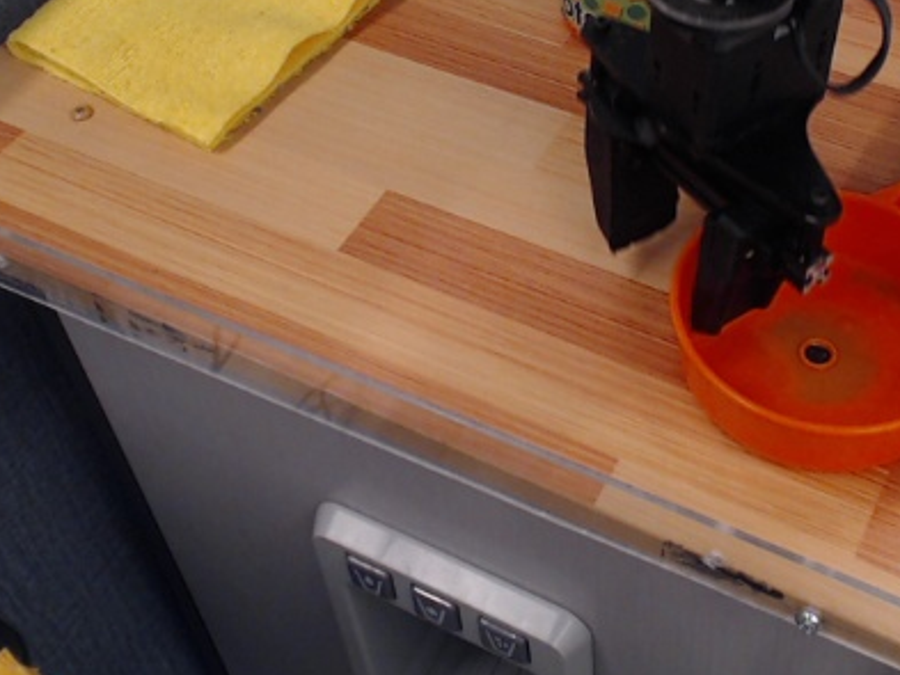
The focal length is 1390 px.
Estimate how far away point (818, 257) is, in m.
0.370
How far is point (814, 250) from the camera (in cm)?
36.9
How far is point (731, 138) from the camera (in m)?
0.378
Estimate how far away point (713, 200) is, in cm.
39.2
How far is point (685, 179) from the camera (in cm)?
40.0
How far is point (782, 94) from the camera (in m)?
0.381
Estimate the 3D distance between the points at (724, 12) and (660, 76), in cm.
3.9
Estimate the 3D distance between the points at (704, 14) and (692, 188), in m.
0.071
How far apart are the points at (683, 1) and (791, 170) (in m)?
0.056
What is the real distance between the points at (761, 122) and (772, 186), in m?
0.026
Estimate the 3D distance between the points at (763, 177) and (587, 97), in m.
0.083
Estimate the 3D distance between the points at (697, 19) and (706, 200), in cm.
6.9
